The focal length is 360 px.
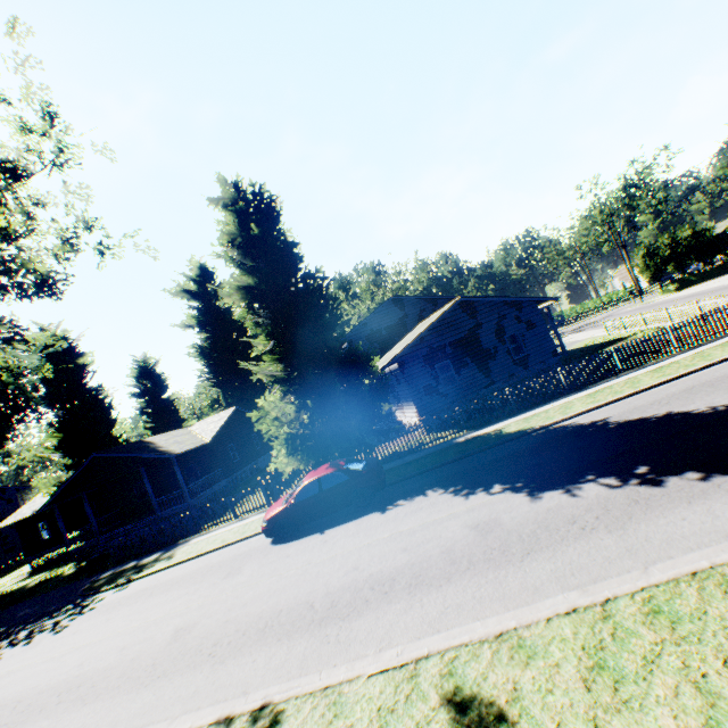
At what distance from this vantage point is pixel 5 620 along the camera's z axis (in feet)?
57.3

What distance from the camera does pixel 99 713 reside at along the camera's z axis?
721 cm

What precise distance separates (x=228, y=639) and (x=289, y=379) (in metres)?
10.3

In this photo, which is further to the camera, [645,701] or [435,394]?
[435,394]

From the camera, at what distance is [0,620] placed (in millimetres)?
17766

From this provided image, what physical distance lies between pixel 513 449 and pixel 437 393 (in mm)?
8705

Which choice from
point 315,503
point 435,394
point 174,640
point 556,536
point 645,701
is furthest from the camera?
point 435,394

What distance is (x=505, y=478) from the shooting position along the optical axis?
10453mm

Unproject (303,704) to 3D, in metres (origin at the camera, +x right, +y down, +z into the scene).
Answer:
(-0.88, 4.92, 5.25)

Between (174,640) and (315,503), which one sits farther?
(315,503)

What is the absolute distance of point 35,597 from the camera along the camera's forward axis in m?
20.0

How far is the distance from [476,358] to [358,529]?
45.6ft

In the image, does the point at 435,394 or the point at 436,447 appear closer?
the point at 436,447

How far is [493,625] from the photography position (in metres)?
5.45

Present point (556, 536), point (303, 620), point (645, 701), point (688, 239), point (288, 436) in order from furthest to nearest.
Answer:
point (688, 239), point (288, 436), point (303, 620), point (556, 536), point (645, 701)

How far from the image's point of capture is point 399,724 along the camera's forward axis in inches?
173

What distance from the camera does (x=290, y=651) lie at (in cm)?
674

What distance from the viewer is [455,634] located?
5566 millimetres

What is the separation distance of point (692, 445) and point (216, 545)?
1640 centimetres

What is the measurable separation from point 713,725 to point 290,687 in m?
5.41

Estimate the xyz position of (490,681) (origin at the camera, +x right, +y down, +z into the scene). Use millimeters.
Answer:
(1549, 3883, 4445)

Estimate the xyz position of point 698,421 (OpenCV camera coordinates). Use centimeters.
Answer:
(840, 144, 912)

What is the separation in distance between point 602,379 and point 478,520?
1176cm
